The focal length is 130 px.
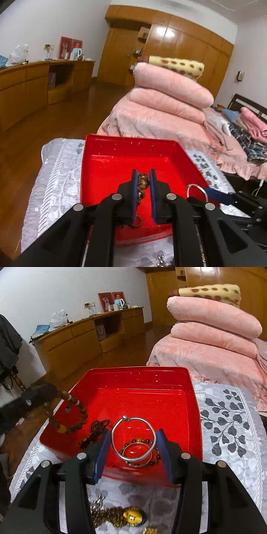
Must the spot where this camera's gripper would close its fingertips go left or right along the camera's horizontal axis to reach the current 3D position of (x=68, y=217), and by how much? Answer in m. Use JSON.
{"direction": "left", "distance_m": 0.049}

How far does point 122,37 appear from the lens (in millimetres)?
2900

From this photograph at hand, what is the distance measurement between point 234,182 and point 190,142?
67.4cm

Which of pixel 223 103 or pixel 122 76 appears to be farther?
pixel 122 76

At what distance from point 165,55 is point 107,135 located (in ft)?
10.41

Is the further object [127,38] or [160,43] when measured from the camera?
[127,38]

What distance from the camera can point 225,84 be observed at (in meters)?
2.49

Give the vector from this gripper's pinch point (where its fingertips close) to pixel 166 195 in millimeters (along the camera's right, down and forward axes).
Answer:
(12, 0, -53)

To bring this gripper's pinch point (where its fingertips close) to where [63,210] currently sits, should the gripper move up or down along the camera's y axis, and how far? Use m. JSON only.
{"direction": "down", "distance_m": 0.094}

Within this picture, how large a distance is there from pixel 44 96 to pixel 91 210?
5.762 ft

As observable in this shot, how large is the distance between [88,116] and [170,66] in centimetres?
111.9

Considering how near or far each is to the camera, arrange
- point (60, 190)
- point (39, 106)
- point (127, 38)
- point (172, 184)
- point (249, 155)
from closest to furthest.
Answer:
point (60, 190)
point (172, 184)
point (249, 155)
point (39, 106)
point (127, 38)

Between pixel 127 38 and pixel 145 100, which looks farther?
pixel 127 38

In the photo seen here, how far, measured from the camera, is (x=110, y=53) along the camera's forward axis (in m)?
3.18

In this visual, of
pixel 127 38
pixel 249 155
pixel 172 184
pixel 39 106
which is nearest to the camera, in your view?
pixel 172 184

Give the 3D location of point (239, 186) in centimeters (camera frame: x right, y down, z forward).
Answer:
(102.5, 51.1, 81.9)

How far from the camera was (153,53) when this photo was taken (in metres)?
2.67

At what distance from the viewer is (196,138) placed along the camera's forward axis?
74.2 cm

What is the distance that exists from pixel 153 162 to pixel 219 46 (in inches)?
148.24

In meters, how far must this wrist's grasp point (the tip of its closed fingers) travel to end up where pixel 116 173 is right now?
0.18

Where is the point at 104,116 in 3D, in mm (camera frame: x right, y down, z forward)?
(-381, -225, 1616)

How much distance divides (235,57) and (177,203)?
152.63 inches

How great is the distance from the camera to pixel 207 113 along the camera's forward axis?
4.607 ft

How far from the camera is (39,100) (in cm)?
122.7

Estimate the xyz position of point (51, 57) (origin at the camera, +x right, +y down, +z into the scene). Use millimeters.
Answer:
(-1398, -1285, 1511)

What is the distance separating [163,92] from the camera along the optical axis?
86.7 cm

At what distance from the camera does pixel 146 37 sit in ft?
8.46
